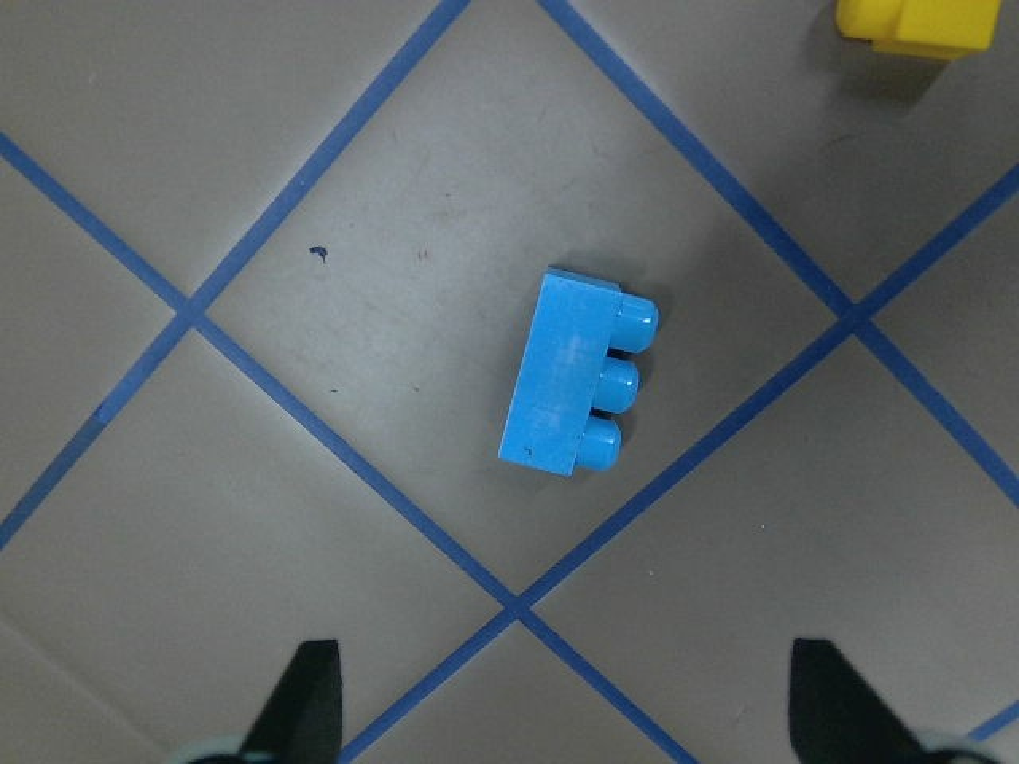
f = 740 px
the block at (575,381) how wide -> 5.6 centimeters.
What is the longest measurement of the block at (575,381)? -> 9.6 centimeters.
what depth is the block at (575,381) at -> 35.0 centimeters.
